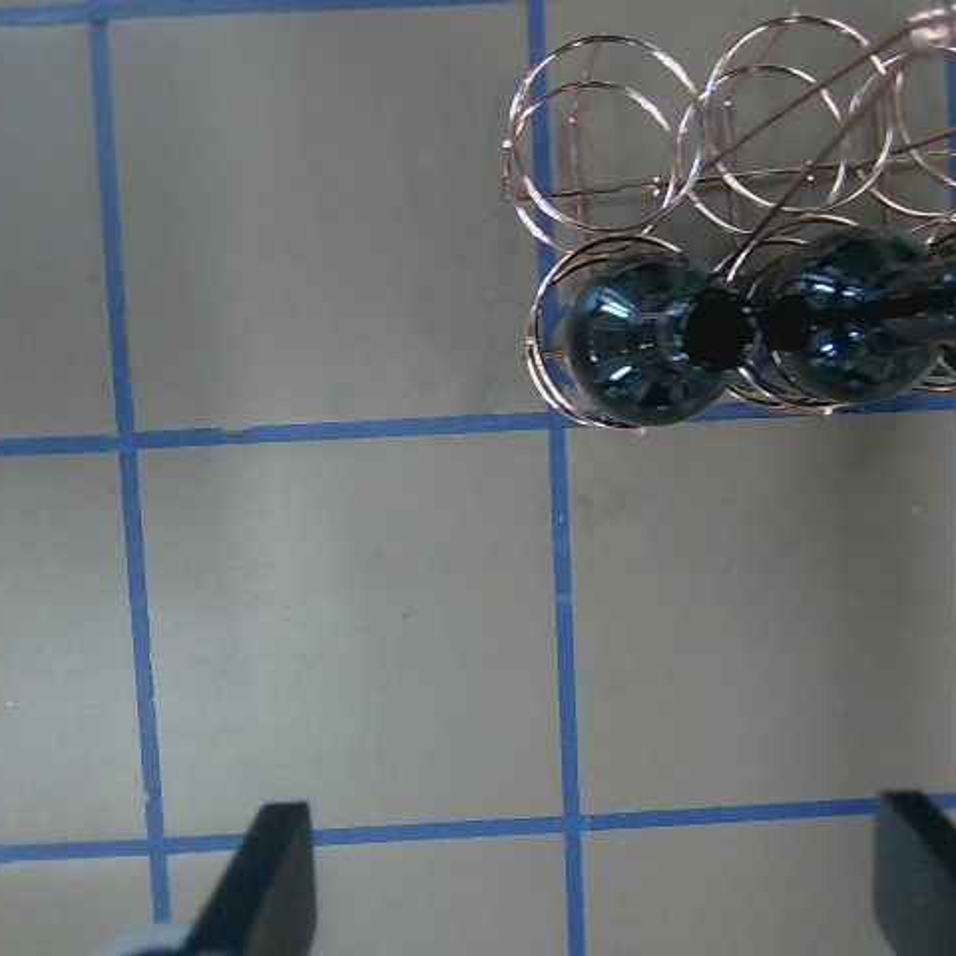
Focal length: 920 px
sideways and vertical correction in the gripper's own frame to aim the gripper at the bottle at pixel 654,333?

right by 0.030 metres, then up by 0.092 metres

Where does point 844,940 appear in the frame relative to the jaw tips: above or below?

below

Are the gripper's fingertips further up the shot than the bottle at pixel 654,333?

no

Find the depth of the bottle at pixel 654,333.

0.288 metres

